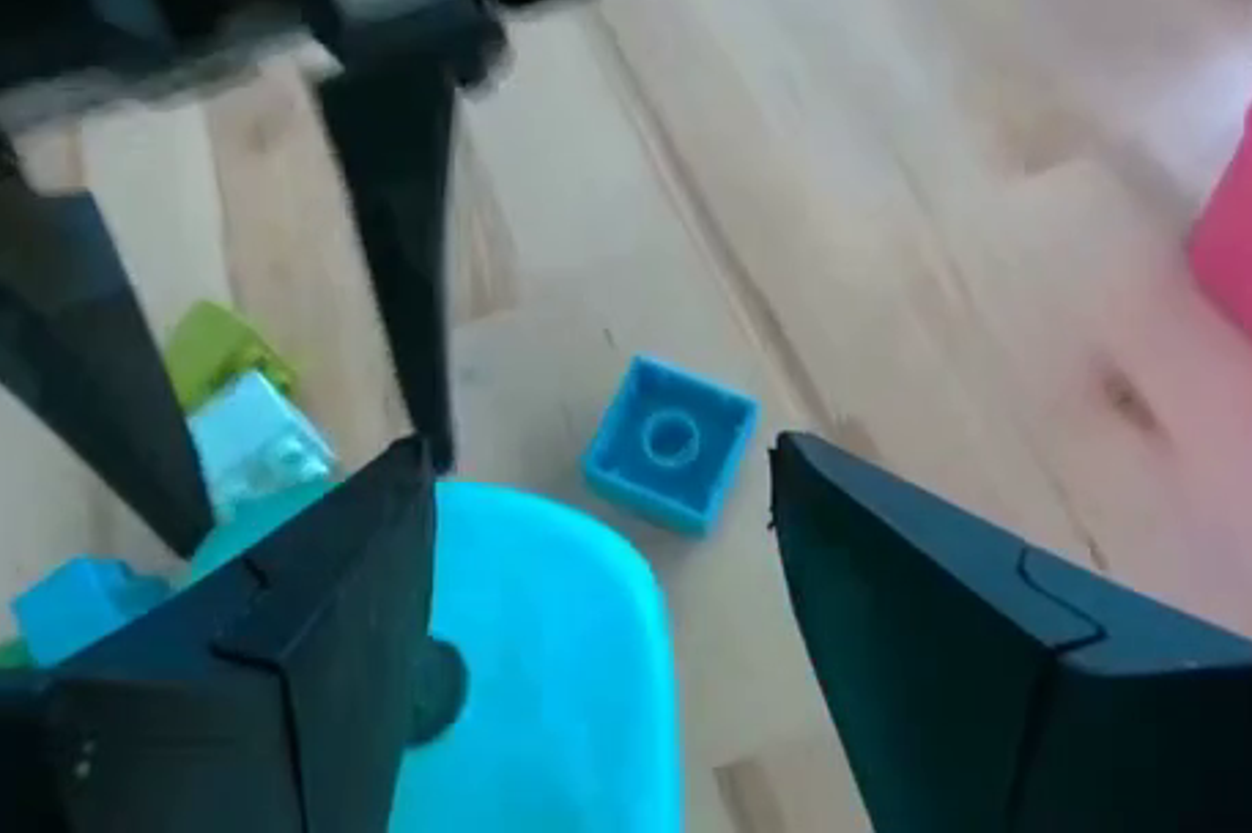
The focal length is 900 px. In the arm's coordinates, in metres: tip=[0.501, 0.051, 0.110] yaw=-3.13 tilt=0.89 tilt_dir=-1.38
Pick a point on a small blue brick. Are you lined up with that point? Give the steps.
Small blue brick: pixel (680, 423)
Where the gripper would land, going straight down: (657, 571)
Offset right in the image ≈ 0.003 m
Offset up in the image ≈ 0.049 m
Image right, in the arm's axes = (cos(yaw), sin(yaw)) = (cos(-3.13), sin(-3.13)) = (-1.000, -0.012)
Image up, in the arm's axes = (-sin(yaw), cos(yaw)) = (0.012, -1.000)
Move = offset right × image right + offset up × image up = 0.003 × (-1.000, -0.012) + 0.049 × (0.012, -1.000) = (-0.002, -0.049) m
Target = tip + move = (0.501, 0.051) + (-0.002, -0.049) = (0.499, 0.002) m
Length of the move = √((-0.002)² + (-0.049)²) = 0.049 m
Lined up (within 0.02 m)? 0.049 ≥ 0.02, so no
